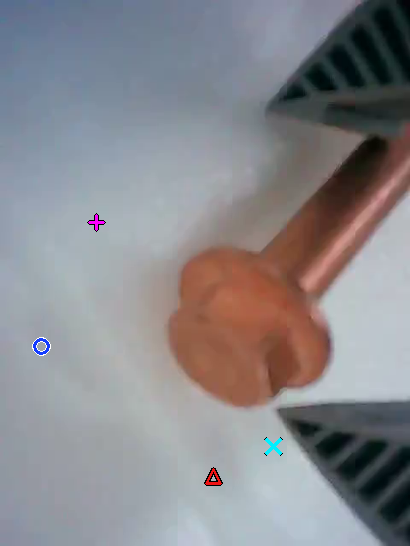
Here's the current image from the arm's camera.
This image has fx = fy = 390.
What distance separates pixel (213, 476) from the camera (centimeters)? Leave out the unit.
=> 12.0
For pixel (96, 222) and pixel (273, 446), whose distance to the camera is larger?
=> pixel (96, 222)
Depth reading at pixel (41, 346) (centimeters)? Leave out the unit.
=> 17.0
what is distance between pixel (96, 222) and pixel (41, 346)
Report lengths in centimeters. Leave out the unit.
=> 5.9
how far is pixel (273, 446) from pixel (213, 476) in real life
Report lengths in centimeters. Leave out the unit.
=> 2.1
